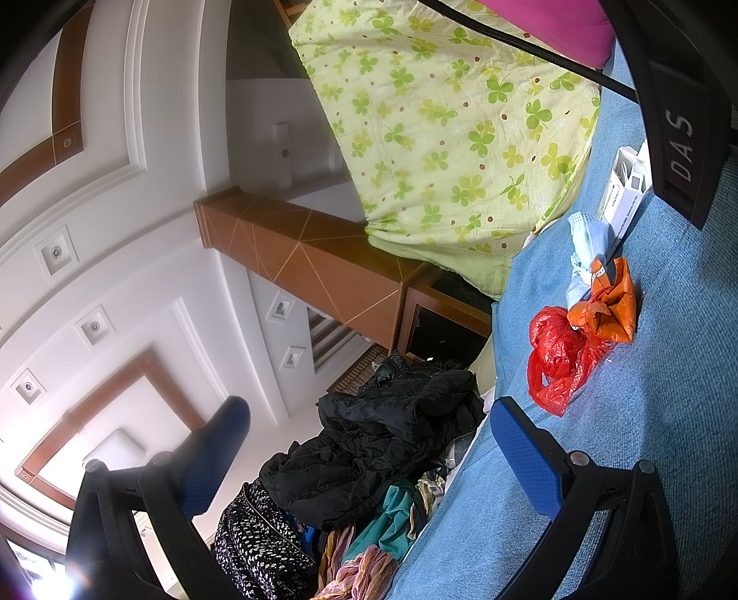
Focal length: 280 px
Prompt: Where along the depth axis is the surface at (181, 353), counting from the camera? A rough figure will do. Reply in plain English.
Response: 2.4 metres, roughly.

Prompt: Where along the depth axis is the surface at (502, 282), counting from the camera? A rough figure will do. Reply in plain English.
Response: 1.0 metres, roughly.

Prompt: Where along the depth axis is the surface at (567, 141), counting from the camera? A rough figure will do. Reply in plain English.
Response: 0.5 metres, roughly.

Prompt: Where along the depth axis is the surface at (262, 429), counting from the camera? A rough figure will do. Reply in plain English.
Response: 3.8 metres, roughly.

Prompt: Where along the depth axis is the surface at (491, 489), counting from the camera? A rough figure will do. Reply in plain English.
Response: 0.2 metres, roughly.

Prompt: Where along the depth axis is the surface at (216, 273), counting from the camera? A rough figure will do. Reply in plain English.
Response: 2.3 metres, roughly.

